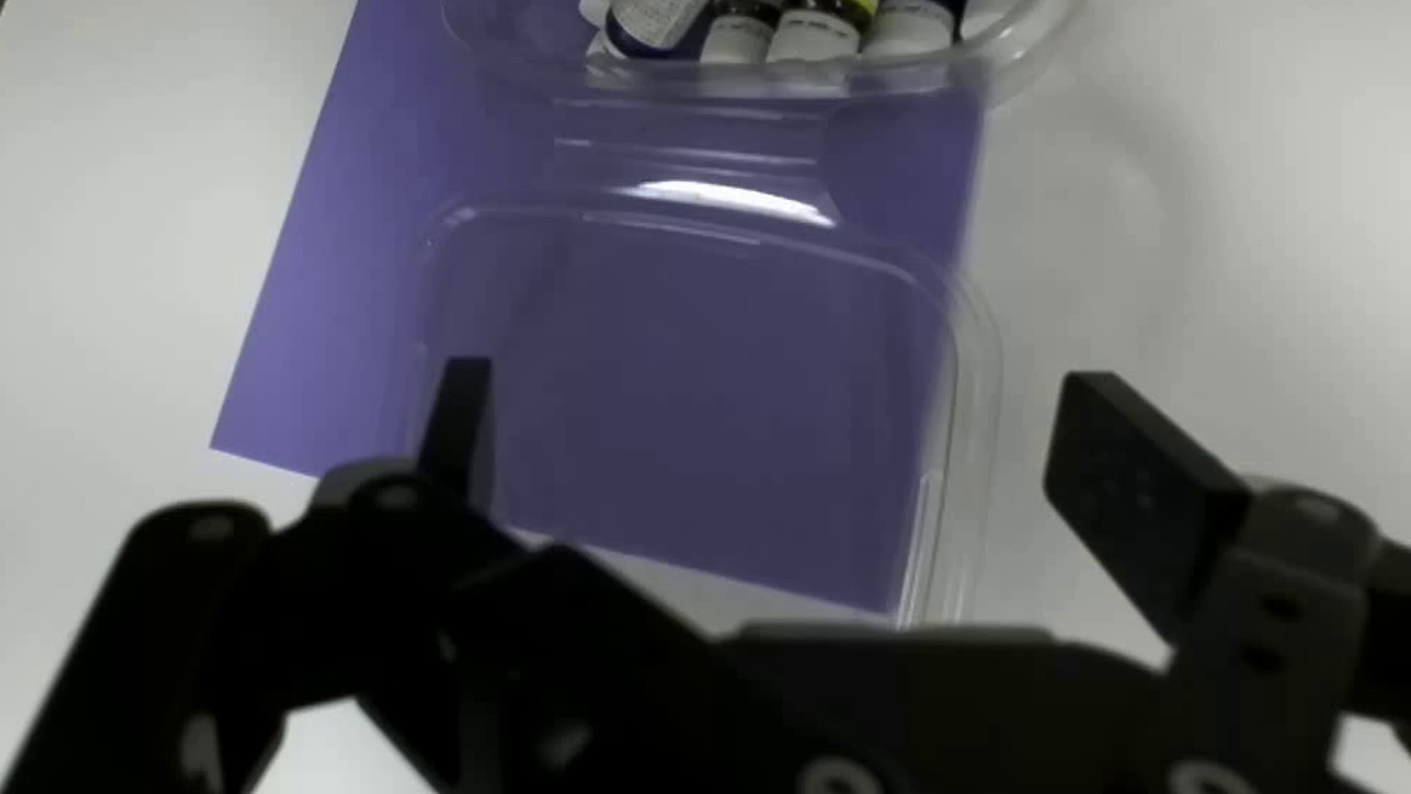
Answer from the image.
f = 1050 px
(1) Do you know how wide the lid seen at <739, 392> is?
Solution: about 11.5 centimeters
